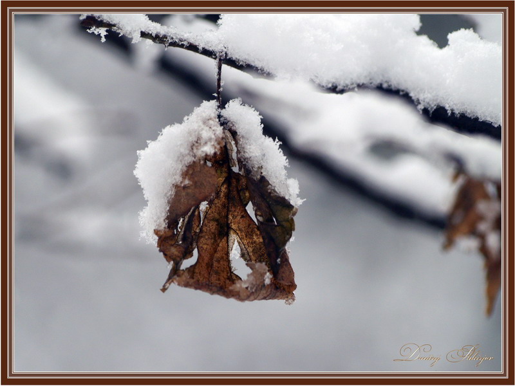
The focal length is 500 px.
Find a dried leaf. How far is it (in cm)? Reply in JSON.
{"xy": [229, 231], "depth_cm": 17.9}
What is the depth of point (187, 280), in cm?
16.8
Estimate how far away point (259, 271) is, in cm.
16.5
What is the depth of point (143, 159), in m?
0.176
